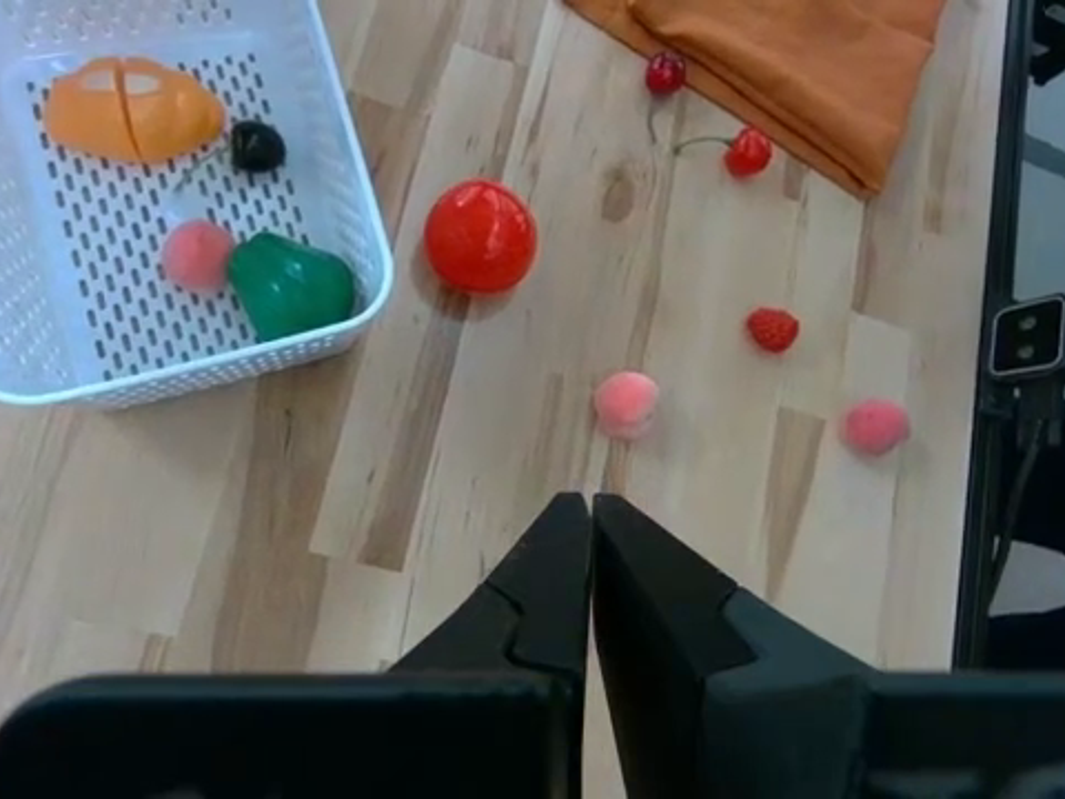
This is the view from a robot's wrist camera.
Prompt: the larger red ball at <482, 240> how wide
Use a full sentence.
Response: In reality, the larger red ball at <482, 240> is 0.053 meters wide.

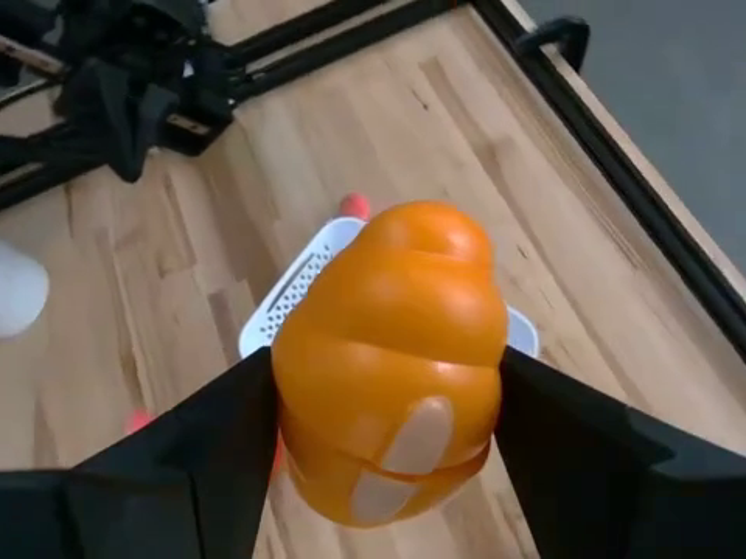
Prompt: the orange toy at <389, 343> how wide
Use a full sentence.
Response: In reality, the orange toy at <389, 343> is 0.040 meters wide.

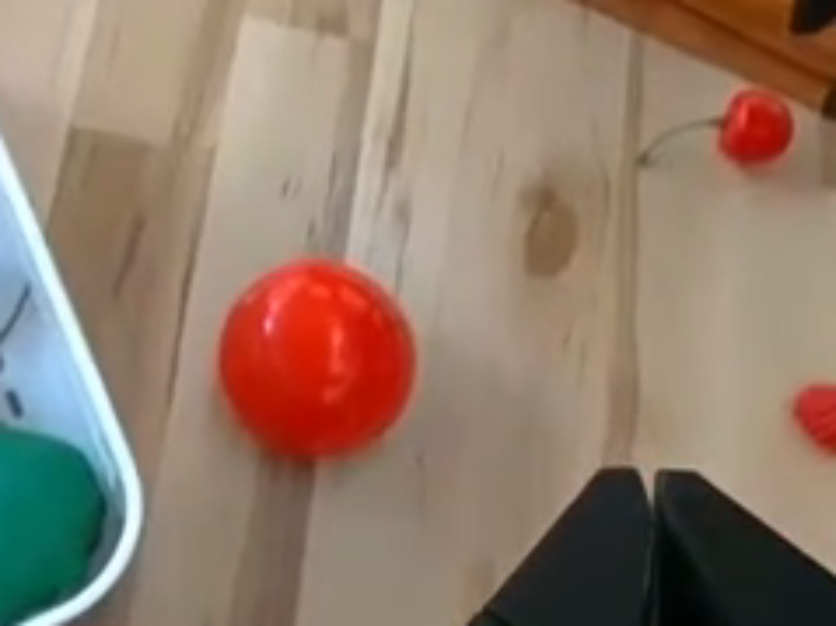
Prompt: the large red ball at <320, 351> how wide
Use a full sentence.
Response: In reality, the large red ball at <320, 351> is 0.053 meters wide.

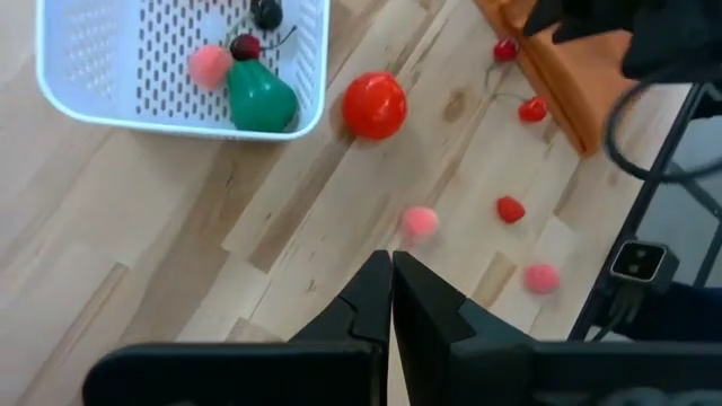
Prompt: the pink ball at <539, 274> how wide
Use a full sentence.
Response: In reality, the pink ball at <539, 274> is 0.033 meters wide.

